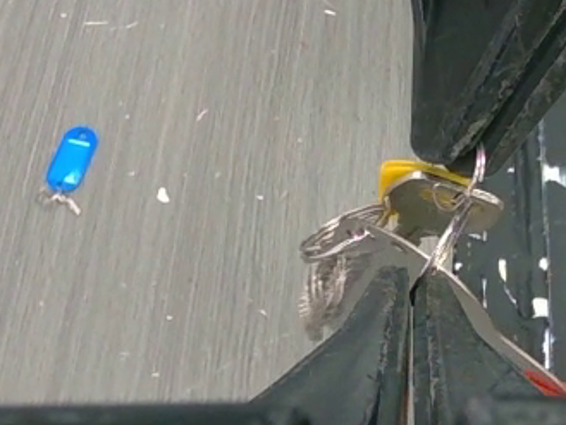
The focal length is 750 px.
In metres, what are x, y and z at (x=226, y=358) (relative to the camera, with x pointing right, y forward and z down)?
(-0.031, 0.460, 0.087)

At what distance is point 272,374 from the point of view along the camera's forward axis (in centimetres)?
45.3

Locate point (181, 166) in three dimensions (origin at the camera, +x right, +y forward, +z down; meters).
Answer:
(-0.065, 0.516, -0.031)

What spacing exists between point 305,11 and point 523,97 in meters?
0.451

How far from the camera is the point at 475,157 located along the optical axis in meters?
0.143

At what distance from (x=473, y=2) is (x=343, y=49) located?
0.421m

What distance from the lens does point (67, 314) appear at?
48.2 cm

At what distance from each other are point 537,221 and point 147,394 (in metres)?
0.265

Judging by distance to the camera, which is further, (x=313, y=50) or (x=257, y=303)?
(x=313, y=50)

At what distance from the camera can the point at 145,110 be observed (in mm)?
537

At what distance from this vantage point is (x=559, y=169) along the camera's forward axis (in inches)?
19.09

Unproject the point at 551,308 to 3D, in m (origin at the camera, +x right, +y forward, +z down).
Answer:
(0.168, 0.446, 0.061)

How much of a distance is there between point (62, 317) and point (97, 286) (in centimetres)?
2.6

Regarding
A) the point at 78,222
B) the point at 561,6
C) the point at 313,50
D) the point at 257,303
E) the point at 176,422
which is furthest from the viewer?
the point at 313,50

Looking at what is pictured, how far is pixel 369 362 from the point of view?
0.312ft

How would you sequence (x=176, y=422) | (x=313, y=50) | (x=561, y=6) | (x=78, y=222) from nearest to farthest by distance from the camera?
1. (x=176, y=422)
2. (x=561, y=6)
3. (x=78, y=222)
4. (x=313, y=50)

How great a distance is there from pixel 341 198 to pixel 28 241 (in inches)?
7.83

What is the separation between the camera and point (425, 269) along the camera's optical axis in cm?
14.1

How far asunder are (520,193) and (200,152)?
0.218 metres

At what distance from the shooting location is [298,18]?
559 mm

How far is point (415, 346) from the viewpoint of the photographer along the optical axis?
10.5 cm
